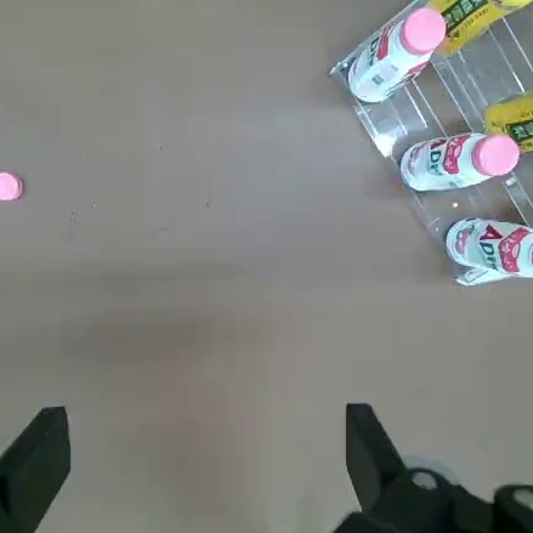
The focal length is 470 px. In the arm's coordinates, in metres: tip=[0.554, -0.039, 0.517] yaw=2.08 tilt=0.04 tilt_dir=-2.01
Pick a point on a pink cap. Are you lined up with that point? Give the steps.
Pink cap: at (423, 34)
Where the gripper would land: (241, 252)
Offset right in the picture ~ 0.180 m
Offset up in the picture ~ 0.227 m
Picture right, in the arm's axes = (cos(yaw), sin(yaw)) = (cos(2.08), sin(2.08)) = (-0.487, 0.873)
Picture up, in the arm's axes = (-sin(yaw), cos(yaw)) = (-0.873, -0.487)
Move = offset right * picture right + offset up * picture up = 0.180 * (-0.487, 0.873) + 0.227 * (-0.873, -0.487) = (-0.286, 0.047) m
Target = tip + move = (0.554, -0.039) + (-0.286, 0.047) = (0.268, 0.008) m
Length of the move = sqrt((-0.286)**2 + 0.047**2) = 0.290 m
Lined up (within 0.02 m)? 0.290 >= 0.02, so no
